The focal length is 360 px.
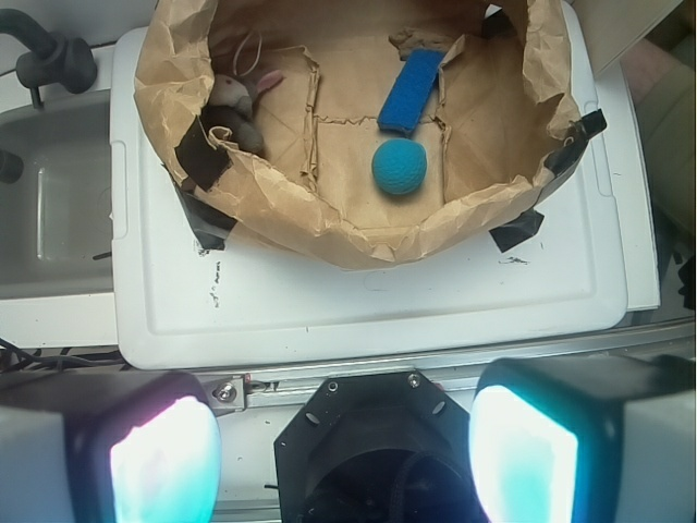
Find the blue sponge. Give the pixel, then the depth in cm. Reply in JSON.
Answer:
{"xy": [412, 92], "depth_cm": 26.9}

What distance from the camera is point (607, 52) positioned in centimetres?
26.1

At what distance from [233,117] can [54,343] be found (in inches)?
9.86

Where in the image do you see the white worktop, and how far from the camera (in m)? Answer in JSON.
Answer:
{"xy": [359, 305], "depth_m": 0.278}

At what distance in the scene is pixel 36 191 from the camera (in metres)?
0.364

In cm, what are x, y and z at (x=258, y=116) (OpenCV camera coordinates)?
(-5.9, -12.3, 28.9)

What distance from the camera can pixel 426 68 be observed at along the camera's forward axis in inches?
10.59

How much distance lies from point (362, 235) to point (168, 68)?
149 millimetres

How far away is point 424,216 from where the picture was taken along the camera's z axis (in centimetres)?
28.1

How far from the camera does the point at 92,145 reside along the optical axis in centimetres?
35.1

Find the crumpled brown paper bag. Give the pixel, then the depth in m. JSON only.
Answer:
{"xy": [327, 223], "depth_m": 0.162}

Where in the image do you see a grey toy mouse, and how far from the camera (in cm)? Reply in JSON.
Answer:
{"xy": [235, 109], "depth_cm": 25.8}

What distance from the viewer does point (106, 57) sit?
312 millimetres

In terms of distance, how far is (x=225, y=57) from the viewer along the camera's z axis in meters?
0.286

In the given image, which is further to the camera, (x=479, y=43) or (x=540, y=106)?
(x=479, y=43)

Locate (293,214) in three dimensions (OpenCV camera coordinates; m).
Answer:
(-0.017, -0.024, 0.165)

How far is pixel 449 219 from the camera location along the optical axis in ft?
0.523

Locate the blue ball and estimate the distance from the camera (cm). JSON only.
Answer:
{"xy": [399, 167], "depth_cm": 25.7}

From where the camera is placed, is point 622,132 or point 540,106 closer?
point 540,106

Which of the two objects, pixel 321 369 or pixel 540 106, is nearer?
pixel 540 106

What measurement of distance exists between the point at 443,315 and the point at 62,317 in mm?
324

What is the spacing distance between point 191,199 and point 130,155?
132 mm
